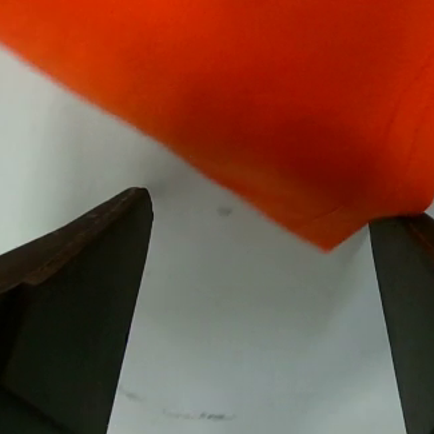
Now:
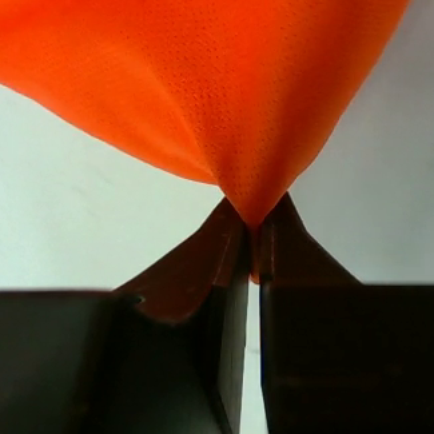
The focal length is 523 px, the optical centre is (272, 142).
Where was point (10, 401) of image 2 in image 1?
on the gripper
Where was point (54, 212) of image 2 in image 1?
out of view
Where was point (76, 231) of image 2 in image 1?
out of view
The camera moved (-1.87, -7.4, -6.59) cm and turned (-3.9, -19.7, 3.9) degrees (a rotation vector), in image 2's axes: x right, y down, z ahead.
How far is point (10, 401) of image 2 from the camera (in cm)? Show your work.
In image 1: it moves with the camera, so can't triangulate
Estimated depth ≈ 3.0 cm
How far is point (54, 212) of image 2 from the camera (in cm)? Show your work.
In image 1: out of view, so can't triangulate
Estimated depth ≈ 24.5 cm
